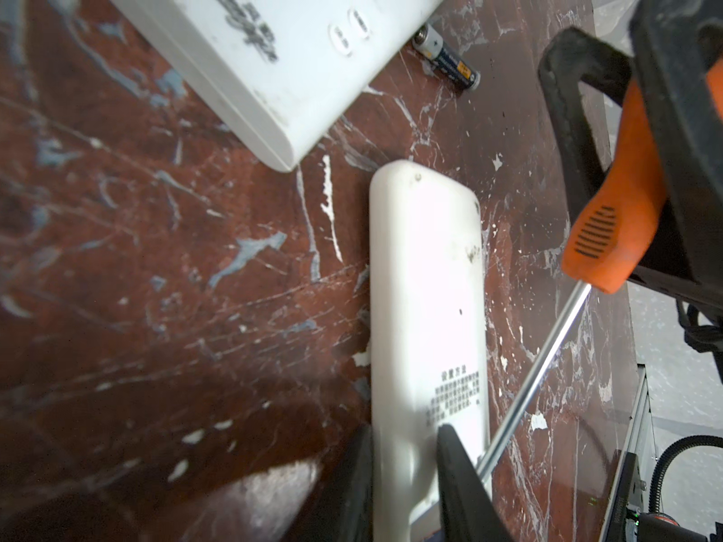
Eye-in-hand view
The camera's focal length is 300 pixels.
Seen from the camera, does reaching the face-down remote at column 426, row 305 from its right put the hand between the screwdriver at column 614, row 225 and the face-down remote at column 426, row 305?
yes
If the photo were mistakenly rotated 180 degrees and then flipped left-to-right, which side of centre would the screwdriver at column 614, row 225 be on, left or right?
right
